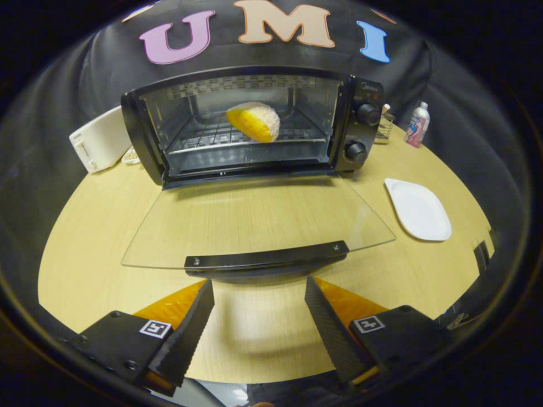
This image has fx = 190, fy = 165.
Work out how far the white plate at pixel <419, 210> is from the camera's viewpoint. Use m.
Approx. 0.239m.
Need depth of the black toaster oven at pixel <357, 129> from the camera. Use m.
Approx. 0.215m.
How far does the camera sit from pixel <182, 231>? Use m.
Approx. 0.217m.
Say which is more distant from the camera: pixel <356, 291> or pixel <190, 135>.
Pixel <190, 135>.
